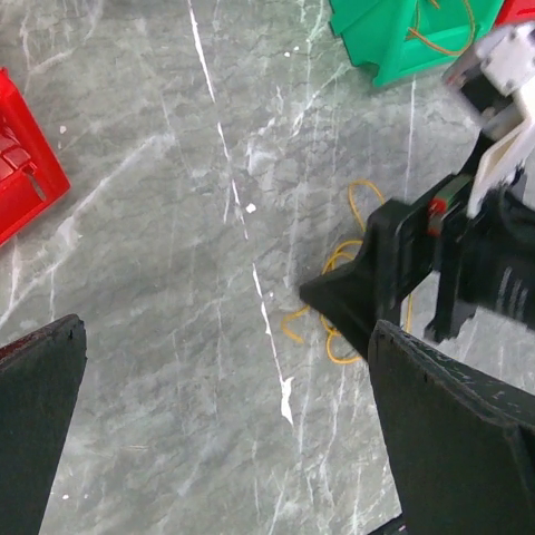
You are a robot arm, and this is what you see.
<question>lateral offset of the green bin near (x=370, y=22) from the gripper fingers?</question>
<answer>Right by 93 mm</answer>
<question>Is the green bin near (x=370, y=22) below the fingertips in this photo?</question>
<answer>No</answer>
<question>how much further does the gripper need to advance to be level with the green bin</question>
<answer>276 mm</answer>
